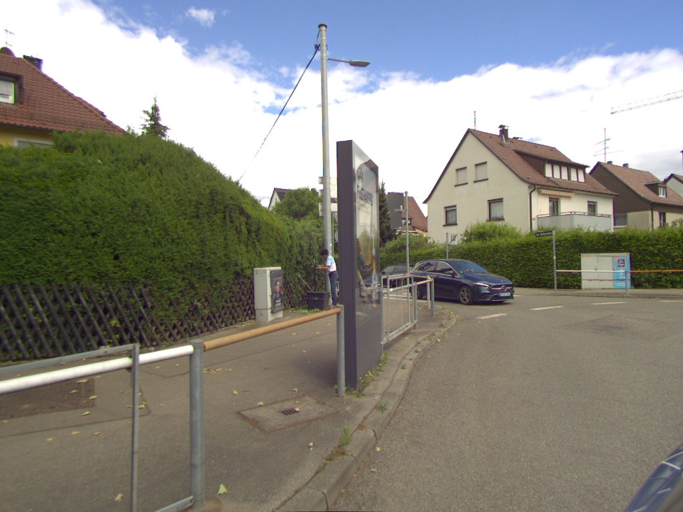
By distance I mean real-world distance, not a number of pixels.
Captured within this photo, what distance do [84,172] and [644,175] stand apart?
4893 cm

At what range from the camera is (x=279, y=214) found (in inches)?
418

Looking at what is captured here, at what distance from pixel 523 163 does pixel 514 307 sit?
66.9 ft

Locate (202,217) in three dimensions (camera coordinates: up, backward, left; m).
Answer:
(0.60, -6.84, 2.26)

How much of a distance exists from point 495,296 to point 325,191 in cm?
5392

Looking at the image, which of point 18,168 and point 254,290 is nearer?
point 18,168

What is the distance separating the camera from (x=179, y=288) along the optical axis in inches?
253

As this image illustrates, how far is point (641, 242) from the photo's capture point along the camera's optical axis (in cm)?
1969

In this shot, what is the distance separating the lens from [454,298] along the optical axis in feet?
51.5

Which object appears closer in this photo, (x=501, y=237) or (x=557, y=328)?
(x=557, y=328)

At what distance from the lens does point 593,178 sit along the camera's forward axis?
33.7 meters

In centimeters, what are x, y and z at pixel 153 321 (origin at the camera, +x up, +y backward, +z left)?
(-90, -598, 266)

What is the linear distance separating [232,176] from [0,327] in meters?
5.34

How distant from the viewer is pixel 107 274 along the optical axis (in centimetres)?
563

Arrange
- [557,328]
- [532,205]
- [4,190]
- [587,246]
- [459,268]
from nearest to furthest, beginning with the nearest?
[4,190] → [557,328] → [459,268] → [587,246] → [532,205]

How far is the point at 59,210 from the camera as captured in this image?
17.4 ft

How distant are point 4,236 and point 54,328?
123cm

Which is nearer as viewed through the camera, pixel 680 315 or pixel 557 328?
pixel 557 328

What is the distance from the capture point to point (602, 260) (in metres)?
20.0

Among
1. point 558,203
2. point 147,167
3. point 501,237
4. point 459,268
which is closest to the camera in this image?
point 147,167

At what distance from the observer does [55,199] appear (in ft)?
17.3

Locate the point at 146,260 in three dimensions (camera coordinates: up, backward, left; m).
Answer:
(-0.07, -5.85, 2.72)

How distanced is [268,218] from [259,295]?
167 cm
